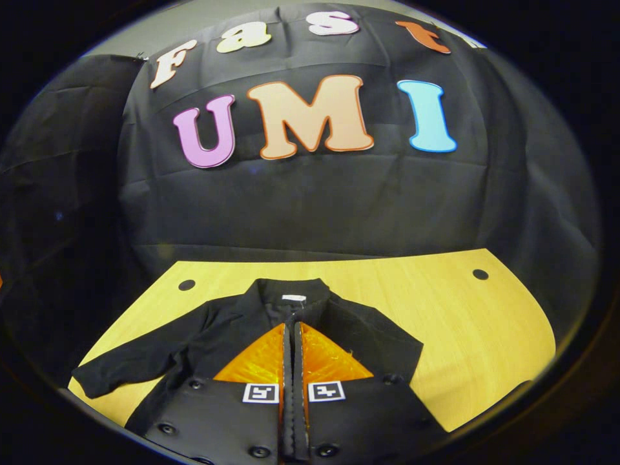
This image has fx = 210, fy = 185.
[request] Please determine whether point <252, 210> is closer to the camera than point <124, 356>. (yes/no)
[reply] No
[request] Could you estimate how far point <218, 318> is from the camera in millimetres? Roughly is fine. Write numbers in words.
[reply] Three hundred ninety-five millimetres
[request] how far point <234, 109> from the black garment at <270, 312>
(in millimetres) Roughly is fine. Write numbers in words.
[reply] Seven hundred twenty-one millimetres
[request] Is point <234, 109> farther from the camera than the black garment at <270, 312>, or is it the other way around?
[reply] Point <234, 109>
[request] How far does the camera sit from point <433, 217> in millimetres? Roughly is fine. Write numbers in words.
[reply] Six hundred twenty-six millimetres
